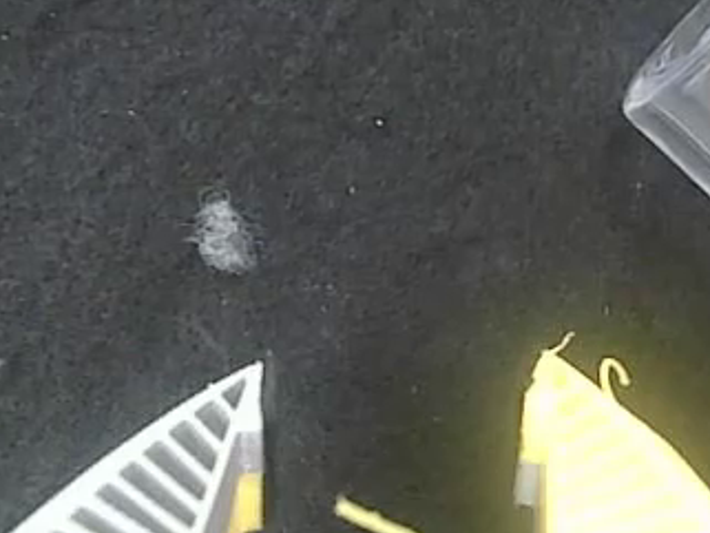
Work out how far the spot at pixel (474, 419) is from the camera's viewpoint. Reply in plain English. I'd say 17.6 cm.
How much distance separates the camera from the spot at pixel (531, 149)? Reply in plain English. Its depth is about 18.0 cm.
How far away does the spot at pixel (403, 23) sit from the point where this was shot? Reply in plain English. The camera is 17.6 cm from the spot at pixel (403, 23).
